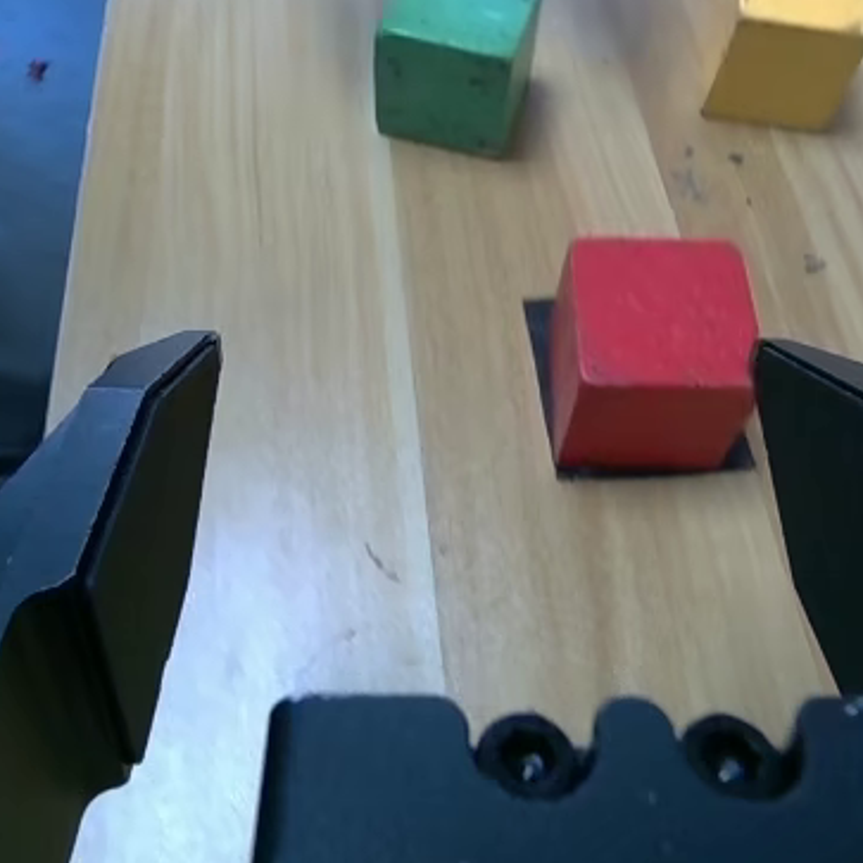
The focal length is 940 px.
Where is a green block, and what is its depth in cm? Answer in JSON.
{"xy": [455, 39], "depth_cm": 24.3}
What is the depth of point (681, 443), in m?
0.21
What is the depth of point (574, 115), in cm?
28.4
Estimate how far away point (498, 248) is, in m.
0.26
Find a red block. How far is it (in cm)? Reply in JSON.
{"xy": [654, 324], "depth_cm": 19.6}
